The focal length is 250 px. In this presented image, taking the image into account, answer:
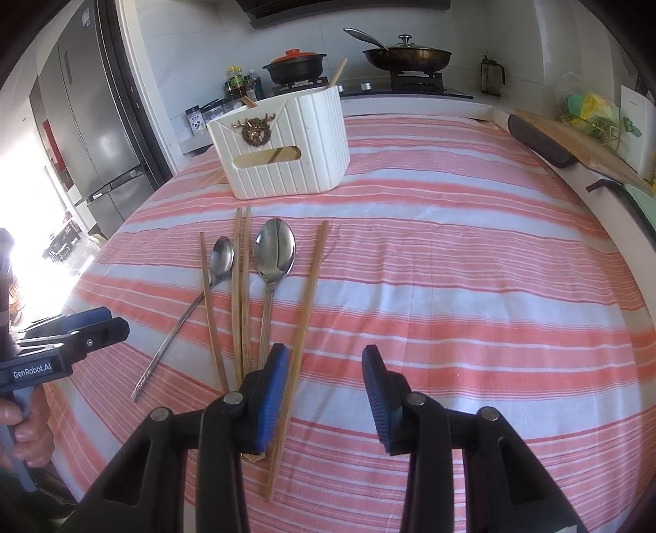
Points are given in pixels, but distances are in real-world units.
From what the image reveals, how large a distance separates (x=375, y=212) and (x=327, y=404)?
0.622ft

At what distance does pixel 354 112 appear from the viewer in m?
0.559

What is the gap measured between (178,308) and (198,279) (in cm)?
3.7

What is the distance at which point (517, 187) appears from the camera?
0.242 meters

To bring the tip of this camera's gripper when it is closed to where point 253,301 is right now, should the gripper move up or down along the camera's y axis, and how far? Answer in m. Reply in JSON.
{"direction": "up", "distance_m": 0.022}

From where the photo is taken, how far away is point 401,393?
0.077 m

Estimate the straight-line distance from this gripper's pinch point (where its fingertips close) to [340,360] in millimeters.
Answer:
28

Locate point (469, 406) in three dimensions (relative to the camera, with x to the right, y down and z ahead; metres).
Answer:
(0.082, 0.070, 0.113)

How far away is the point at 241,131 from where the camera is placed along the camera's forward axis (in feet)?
0.813

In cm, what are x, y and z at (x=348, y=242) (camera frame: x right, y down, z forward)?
(2.2, -3.7, 22.4)

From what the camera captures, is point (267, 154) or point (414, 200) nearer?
point (414, 200)

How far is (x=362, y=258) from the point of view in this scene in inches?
8.17

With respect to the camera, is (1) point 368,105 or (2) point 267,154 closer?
(2) point 267,154

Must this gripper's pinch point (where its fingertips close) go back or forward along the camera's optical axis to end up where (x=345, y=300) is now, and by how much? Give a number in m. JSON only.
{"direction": "forward", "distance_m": 0.053}

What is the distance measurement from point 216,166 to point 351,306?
0.495 meters

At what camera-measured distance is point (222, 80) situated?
82.7cm

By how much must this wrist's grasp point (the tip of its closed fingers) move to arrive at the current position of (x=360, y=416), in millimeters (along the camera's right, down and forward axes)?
(19, 38, -3)

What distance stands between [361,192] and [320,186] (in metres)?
0.051

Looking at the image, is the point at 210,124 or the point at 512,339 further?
the point at 210,124

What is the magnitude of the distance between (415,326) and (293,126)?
0.766 ft

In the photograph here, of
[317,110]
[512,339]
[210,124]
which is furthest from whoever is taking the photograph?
[210,124]

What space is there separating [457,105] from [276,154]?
551 millimetres

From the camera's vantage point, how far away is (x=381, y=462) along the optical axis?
10.5 cm

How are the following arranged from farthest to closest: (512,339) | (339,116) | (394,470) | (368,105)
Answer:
(368,105) → (339,116) → (512,339) → (394,470)

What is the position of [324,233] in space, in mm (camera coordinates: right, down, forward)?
(1, -47, 236)

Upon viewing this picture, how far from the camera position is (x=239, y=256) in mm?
234

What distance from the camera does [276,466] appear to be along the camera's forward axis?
0.111 m
